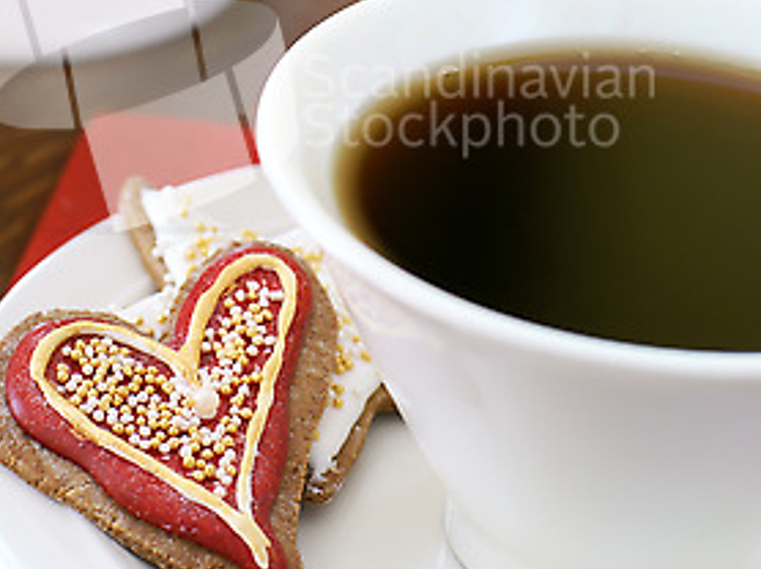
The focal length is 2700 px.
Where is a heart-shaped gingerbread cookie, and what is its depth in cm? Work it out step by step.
Location: (182, 425)
Opposite edges: (4, 343), (302, 480)
Apparent span = sqrt((302 - 4)^2 + (480 - 343)^2) = 328 px
Actual span ≈ 5.8 cm
Distance from the camera = focal length * actual span / apparent span = 2700 * 5.8 / 328 = 47.7 cm
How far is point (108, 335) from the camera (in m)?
0.487
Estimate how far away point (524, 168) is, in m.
0.490
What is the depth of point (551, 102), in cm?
50.0
